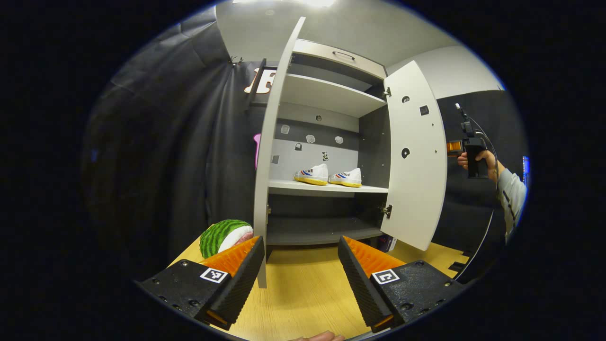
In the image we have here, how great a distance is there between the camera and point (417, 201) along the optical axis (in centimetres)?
36.3

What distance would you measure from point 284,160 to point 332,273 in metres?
0.565

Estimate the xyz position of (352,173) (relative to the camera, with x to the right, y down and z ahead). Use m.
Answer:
(0.169, 0.006, 0.492)

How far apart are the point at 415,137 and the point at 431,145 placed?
0.079 metres

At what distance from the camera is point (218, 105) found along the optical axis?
2.575 ft

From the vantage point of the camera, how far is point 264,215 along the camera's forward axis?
169 mm

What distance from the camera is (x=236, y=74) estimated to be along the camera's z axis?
0.832 m

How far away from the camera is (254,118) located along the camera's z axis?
2.781 ft

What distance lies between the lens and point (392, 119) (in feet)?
1.682

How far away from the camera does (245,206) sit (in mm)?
832

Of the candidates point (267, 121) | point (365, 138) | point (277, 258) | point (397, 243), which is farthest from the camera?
point (365, 138)

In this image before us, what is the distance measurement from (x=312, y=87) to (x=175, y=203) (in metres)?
0.835

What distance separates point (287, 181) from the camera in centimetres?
51.1

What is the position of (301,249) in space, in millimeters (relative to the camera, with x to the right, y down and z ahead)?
(-5, 349, 525)

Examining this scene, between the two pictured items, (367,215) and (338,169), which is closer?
(367,215)

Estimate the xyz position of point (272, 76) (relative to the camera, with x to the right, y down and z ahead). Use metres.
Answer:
(-0.209, -0.770, 0.853)

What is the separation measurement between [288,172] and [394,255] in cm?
64.2

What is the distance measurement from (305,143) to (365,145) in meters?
0.309

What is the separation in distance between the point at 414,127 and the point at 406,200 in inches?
11.19

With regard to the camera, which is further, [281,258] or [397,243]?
[397,243]

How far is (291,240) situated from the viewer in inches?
15.68

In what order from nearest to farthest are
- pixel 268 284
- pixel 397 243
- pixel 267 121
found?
pixel 267 121
pixel 268 284
pixel 397 243

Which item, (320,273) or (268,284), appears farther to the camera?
(320,273)
